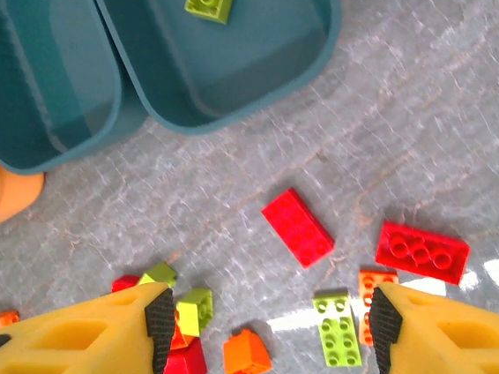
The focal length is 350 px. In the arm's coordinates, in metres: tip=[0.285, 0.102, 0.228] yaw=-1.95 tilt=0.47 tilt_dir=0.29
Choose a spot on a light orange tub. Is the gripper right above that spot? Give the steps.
Light orange tub: at (11, 192)
Spot straight below the gripper: (346, 187)
Gap right in the image: about -0.321 m
Gap up in the image: about -0.010 m
Image right, in the arm's axes = (cos(yaw), sin(yaw)) = (cos(-1.95), sin(-1.95)) = (-0.370, -0.929)
Image up, in the arm's axes = (-sin(yaw), cos(yaw)) = (0.929, -0.370)
Move = gap right * image right + gap up * image up = -0.321 * (-0.370, -0.929) + (-0.010) * (0.929, -0.370) = (0.109, 0.302) m
Goal = tip + move = (0.285, 0.102) + (0.109, 0.302) = (0.394, 0.404) m
Distance to move = sqrt(0.109^2 + 0.302^2) = 0.321 m
Lined up (within 0.02 m)? 0.321 >= 0.02, so no
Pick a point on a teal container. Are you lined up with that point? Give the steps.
Teal container: at (202, 73)
Spot straight below the gripper: (346, 187)
Gap right in the image: about -0.132 m
Gap up in the image: about 0.102 m
Image right, in the arm's axes = (cos(yaw), sin(yaw)) = (cos(-1.95), sin(-1.95)) = (-0.370, -0.929)
Image up, in the arm's axes = (-sin(yaw), cos(yaw)) = (0.929, -0.370)
Move = gap right * image right + gap up * image up = -0.132 * (-0.370, -0.929) + 0.102 * (0.929, -0.370) = (0.144, 0.085) m
Goal = tip + move = (0.285, 0.102) + (0.144, 0.085) = (0.429, 0.187) m
Distance to move = sqrt(0.144^2 + 0.085^2) = 0.167 m
Lined up (within 0.02 m)? 0.167 >= 0.02, so no
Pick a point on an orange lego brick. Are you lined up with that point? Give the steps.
Orange lego brick: at (245, 354)
Spot straight below the gripper: (346, 187)
Gap right in the image: about -0.086 m
Gap up in the image: about -0.153 m
Image right, in the arm's axes = (cos(yaw), sin(yaw)) = (cos(-1.95), sin(-1.95)) = (-0.370, -0.929)
Image up, in the arm's axes = (-sin(yaw), cos(yaw)) = (0.929, -0.370)
Move = gap right * image right + gap up * image up = -0.086 * (-0.370, -0.929) + (-0.153) * (0.929, -0.370) = (-0.110, 0.137) m
Goal = tip + move = (0.285, 0.102) + (-0.110, 0.137) = (0.175, 0.239) m
Distance to move = sqrt((-0.110)^2 + 0.137^2) = 0.176 m
Lined up (within 0.02 m)? 0.176 >= 0.02, so no
